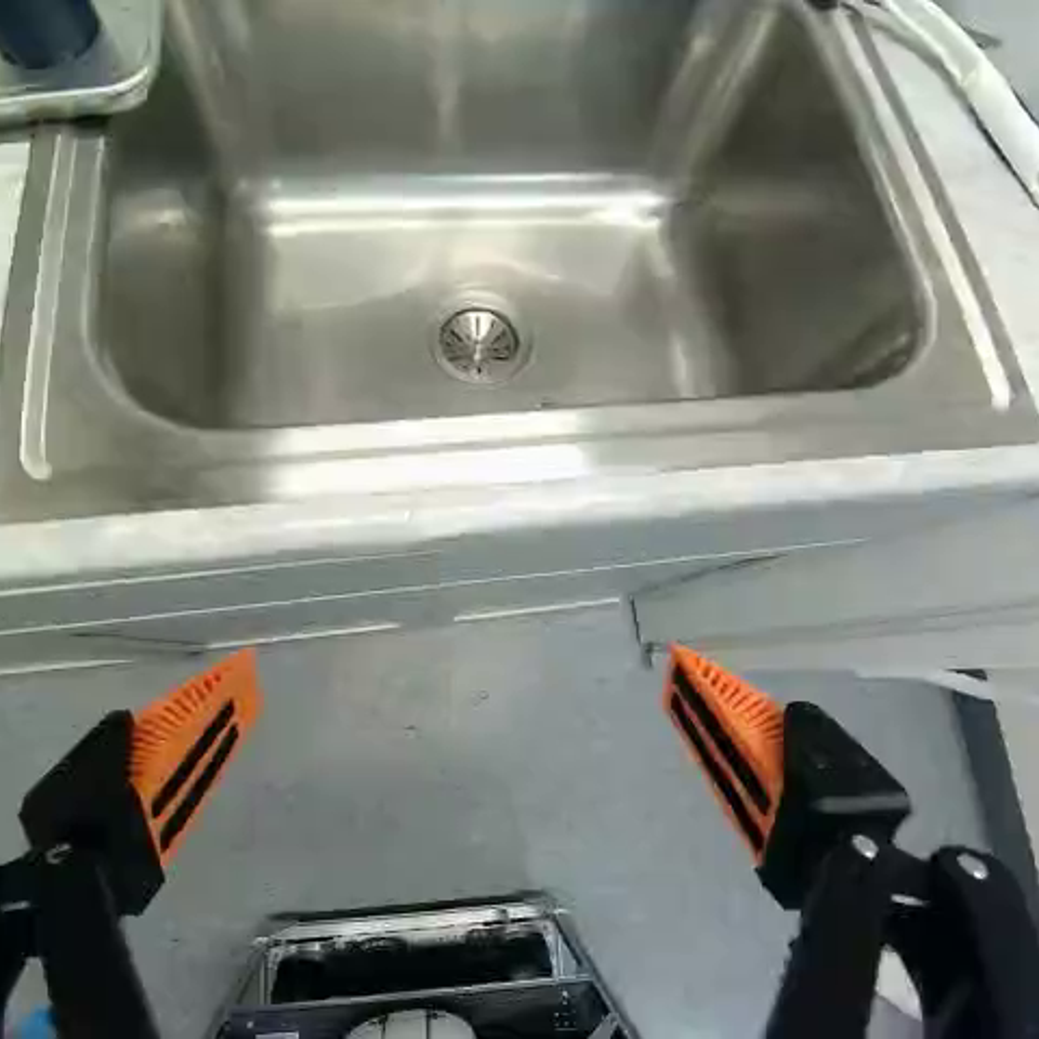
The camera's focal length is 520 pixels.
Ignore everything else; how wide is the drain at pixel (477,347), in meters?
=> Probably around 0.084 meters.
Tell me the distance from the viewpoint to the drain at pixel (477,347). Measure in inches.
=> 21.1 inches or so.
